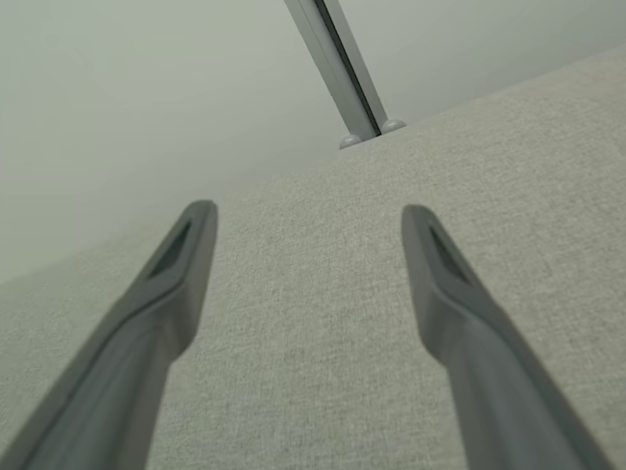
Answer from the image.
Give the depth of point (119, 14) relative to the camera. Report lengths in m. Roughly 0.660 meters
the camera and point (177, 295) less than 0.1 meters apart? Yes
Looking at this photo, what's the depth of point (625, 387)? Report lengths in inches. Roughly 6.7 inches
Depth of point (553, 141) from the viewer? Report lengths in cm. Roughly 29.5 centimeters
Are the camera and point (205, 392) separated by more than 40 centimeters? No
